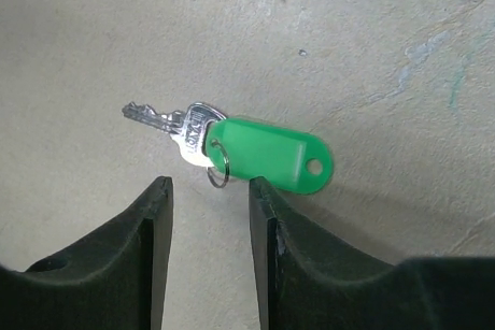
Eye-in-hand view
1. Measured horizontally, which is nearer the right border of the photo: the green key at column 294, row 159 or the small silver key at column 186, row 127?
the green key
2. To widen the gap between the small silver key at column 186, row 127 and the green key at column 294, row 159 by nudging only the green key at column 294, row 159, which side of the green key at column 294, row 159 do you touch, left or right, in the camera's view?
left
